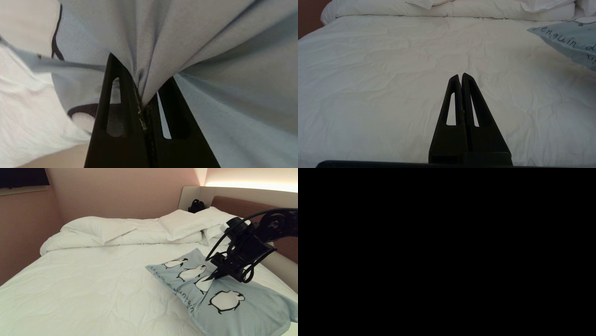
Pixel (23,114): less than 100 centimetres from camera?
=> yes
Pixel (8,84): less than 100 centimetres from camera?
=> yes
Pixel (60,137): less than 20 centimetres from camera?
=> no
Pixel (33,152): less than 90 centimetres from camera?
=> yes
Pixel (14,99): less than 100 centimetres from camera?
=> yes
